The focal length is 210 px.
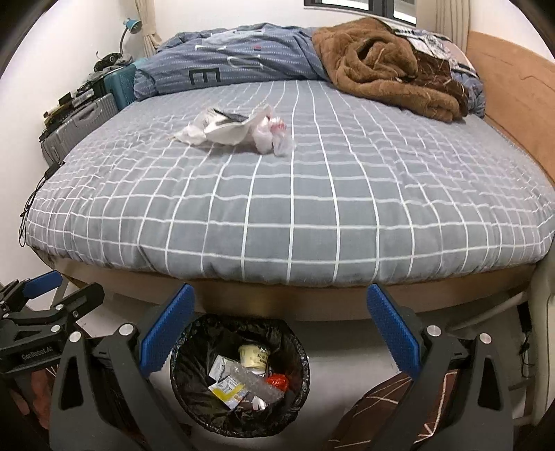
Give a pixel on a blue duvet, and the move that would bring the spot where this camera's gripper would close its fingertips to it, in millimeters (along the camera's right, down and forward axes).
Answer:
[236, 66], offset (-203, -733, 597)

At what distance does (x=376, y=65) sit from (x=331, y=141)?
1.883ft

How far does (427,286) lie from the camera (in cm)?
27.2

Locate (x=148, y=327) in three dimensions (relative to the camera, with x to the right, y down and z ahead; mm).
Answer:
(-54, 41, 67)

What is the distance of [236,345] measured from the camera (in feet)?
1.58

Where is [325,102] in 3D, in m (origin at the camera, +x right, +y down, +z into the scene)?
(0.126, -0.365, 0.546)

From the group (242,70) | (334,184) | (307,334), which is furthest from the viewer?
(242,70)

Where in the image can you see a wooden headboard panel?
(513, 90)

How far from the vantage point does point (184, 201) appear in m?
0.25

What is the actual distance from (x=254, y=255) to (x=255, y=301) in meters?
0.15

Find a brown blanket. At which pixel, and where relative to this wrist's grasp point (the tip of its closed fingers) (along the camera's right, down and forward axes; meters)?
(389, 66), offset (0.403, -0.645, 0.440)

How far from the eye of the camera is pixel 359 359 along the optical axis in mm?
542

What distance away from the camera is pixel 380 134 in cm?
38.1

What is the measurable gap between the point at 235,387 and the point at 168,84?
1245 mm

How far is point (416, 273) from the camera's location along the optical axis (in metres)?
0.22

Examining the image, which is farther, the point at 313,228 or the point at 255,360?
the point at 255,360

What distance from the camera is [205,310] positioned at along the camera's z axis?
1.329 ft

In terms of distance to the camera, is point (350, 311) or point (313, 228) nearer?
point (313, 228)

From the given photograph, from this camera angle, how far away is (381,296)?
0.312 feet

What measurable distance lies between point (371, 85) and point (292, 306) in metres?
0.72
